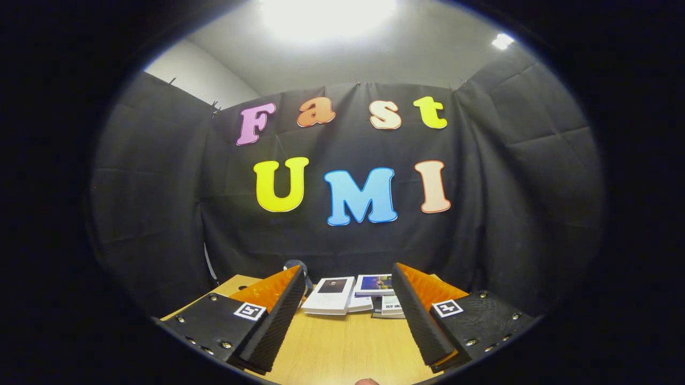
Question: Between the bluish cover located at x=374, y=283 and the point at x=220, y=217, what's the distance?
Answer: 985 mm.

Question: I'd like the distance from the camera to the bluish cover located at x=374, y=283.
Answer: 626 mm.

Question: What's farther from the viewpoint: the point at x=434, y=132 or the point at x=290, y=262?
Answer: The point at x=434, y=132.

